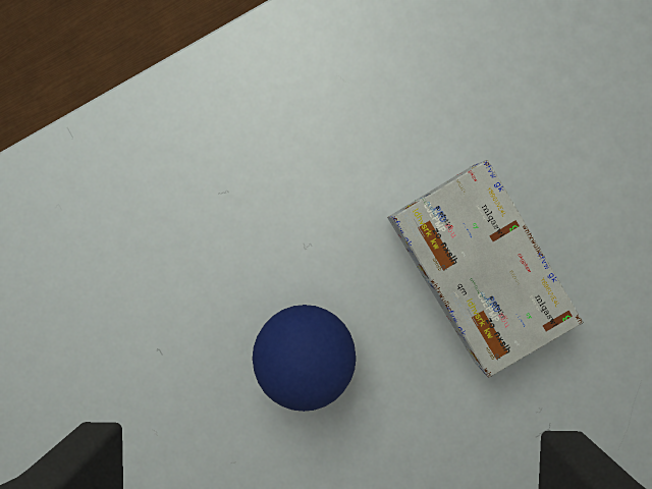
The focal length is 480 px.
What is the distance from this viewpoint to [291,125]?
29.7 cm

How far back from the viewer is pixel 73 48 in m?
1.010

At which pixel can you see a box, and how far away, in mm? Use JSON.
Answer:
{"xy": [485, 268], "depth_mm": 272}

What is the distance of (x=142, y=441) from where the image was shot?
31.1cm

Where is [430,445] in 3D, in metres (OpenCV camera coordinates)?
(0.067, 0.129, 0.308)

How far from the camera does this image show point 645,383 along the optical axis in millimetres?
303

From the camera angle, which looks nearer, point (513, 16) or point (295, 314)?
point (295, 314)

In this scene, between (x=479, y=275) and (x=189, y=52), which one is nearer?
(x=479, y=275)

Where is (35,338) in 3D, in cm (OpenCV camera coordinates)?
(-18.6, 6.0, 30.8)

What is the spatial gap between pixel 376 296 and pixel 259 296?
2.91 inches

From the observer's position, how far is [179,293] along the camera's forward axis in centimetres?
30.5

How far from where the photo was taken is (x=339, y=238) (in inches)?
11.85

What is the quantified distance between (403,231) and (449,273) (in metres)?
0.035

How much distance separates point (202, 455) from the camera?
0.310m

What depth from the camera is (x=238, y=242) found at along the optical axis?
0.991ft

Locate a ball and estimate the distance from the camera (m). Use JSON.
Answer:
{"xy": [304, 358], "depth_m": 0.247}

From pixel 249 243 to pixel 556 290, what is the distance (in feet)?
0.601

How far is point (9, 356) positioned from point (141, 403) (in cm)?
9.0
